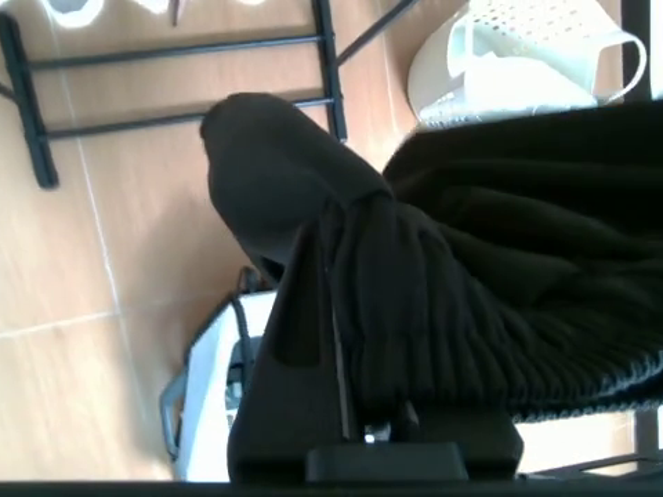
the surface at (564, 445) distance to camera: 5 ft.
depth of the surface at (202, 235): 4 ft.
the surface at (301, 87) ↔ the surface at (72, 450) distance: 4 ft.
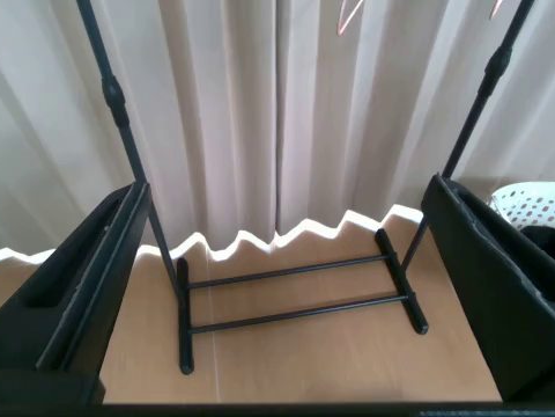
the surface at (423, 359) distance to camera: 4 ft.
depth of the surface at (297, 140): 4 ft.
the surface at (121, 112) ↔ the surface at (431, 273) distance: 4 ft.
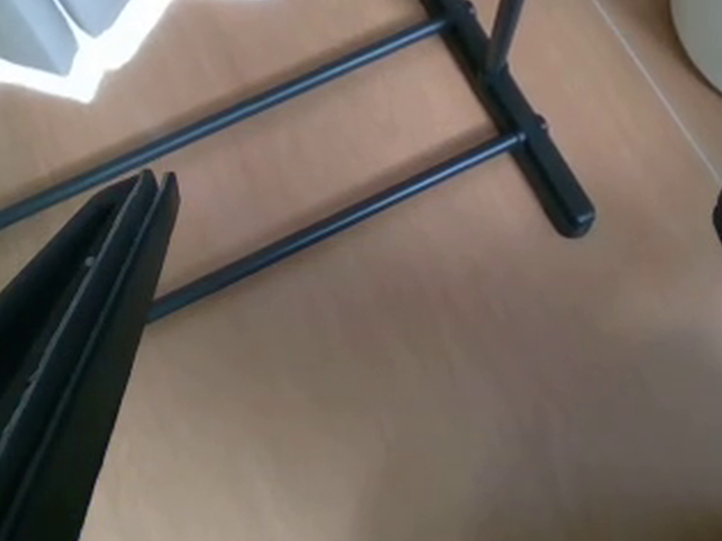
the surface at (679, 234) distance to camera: 3 ft.
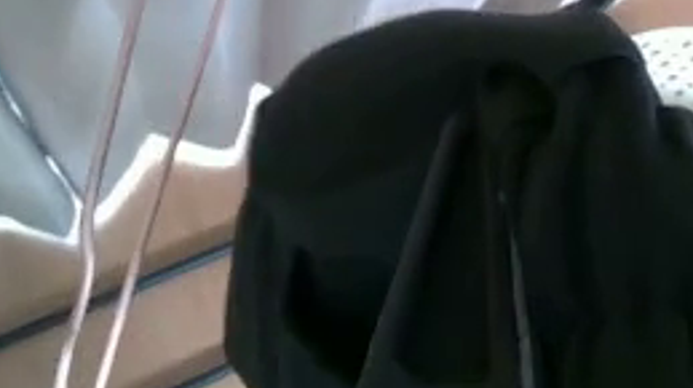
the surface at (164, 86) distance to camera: 4 ft.
